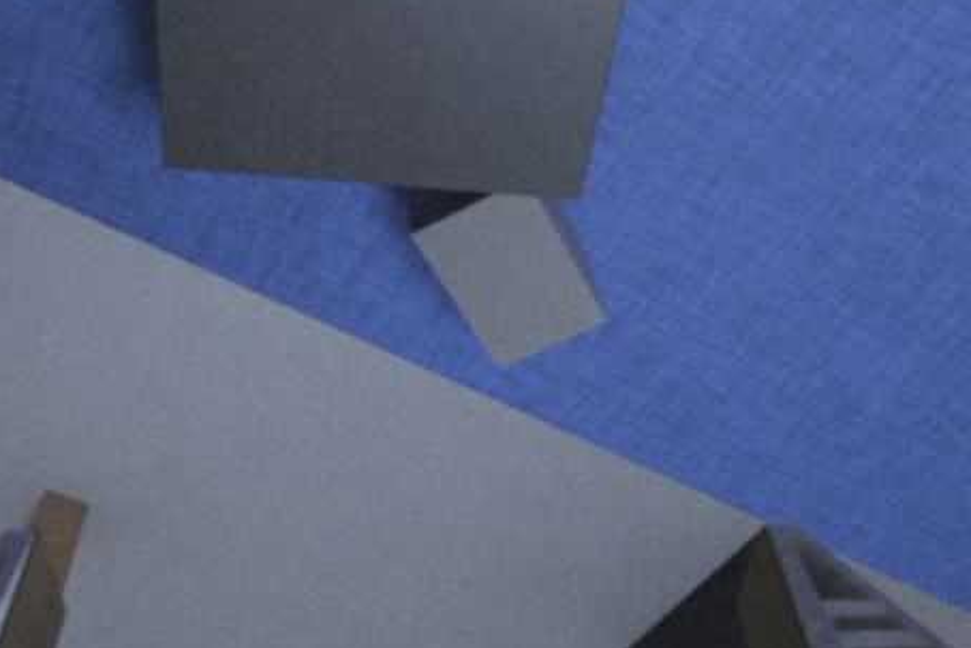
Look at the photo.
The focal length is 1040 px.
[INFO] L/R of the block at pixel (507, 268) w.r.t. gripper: Right
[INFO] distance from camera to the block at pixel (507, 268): 39 centimetres
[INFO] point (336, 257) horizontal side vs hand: Left
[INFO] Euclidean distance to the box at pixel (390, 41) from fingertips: 22 centimetres
